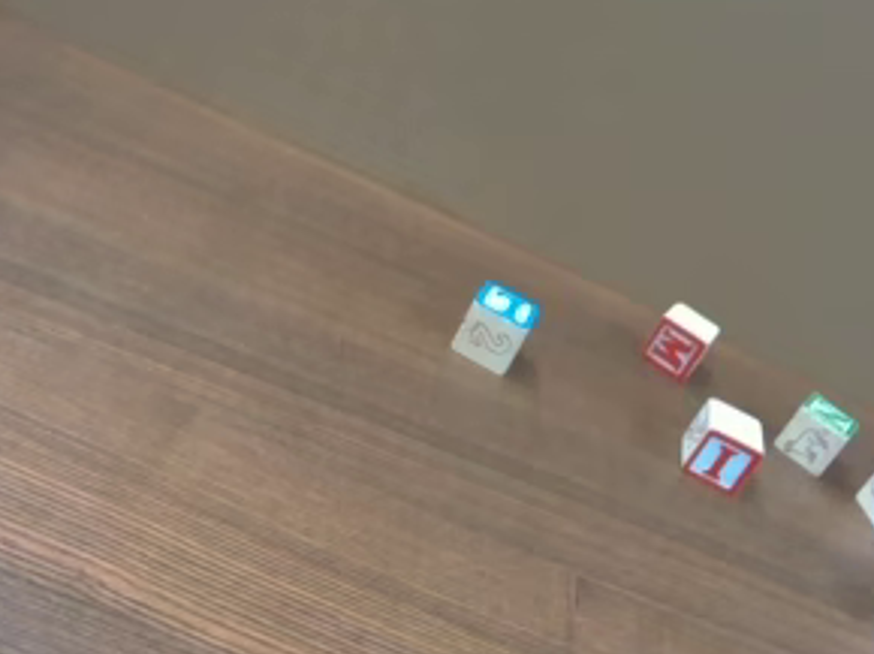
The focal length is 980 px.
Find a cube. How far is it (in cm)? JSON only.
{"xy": [501, 320], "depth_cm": 48.2}
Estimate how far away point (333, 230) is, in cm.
55.1
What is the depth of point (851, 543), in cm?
49.6
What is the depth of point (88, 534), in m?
0.31
